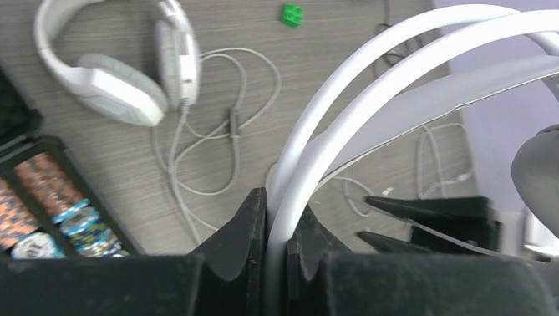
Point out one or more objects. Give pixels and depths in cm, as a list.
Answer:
- white over-ear headset (437, 49): 8.8 cm

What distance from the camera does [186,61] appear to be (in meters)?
0.45

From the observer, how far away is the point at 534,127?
74.4 centimetres

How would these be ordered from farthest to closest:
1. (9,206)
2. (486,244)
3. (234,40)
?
(234,40) → (9,206) → (486,244)

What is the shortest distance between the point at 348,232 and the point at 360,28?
40.6 centimetres

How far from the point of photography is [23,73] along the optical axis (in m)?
0.45

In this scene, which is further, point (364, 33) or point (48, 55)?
point (364, 33)

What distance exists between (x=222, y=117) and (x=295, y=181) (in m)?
0.49

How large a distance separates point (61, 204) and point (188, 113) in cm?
21.3

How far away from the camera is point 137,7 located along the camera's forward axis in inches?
20.50

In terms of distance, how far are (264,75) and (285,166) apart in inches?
20.56

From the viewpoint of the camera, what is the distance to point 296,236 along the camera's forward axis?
0.298 feet

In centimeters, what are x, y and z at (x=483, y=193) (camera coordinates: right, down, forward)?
(49.2, 8.5, 86.6)

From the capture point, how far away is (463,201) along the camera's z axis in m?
0.37

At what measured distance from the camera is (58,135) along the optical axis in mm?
460

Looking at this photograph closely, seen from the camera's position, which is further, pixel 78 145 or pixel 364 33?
pixel 364 33

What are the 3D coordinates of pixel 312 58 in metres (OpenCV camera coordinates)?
(0.062, -0.184, 0.661)

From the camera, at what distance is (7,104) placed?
383 millimetres
